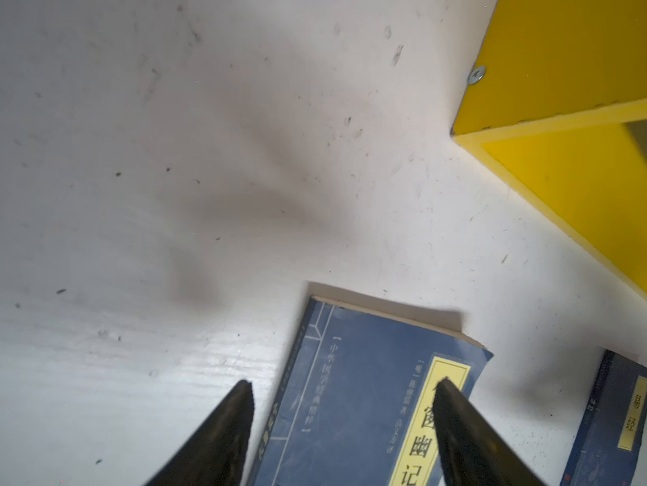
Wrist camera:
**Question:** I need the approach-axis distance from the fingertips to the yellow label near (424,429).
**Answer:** I'd say 4 centimeters.

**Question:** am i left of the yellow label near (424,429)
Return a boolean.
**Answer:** True

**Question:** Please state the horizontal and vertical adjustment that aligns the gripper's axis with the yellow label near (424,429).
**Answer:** Move the gripper 5 centimeters to the right and 10 centimeters down.

